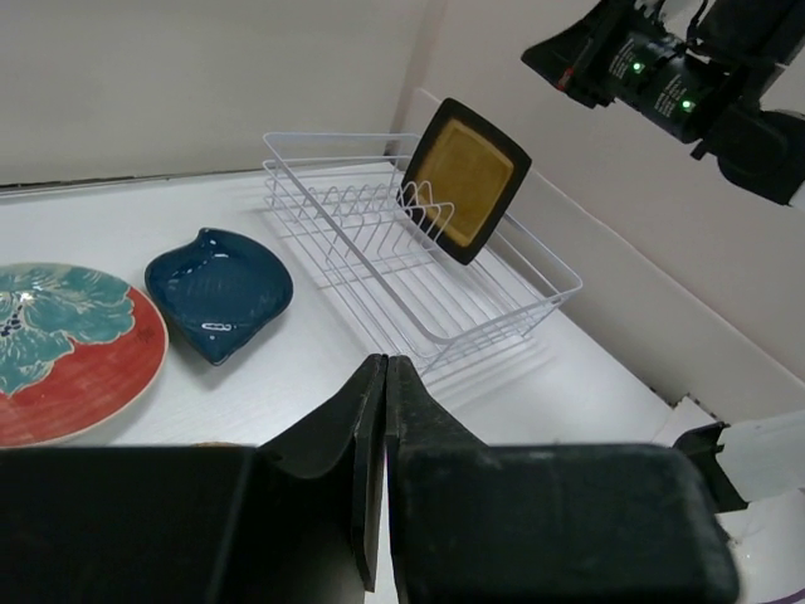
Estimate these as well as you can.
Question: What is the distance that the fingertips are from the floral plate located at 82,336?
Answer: 44.4 cm

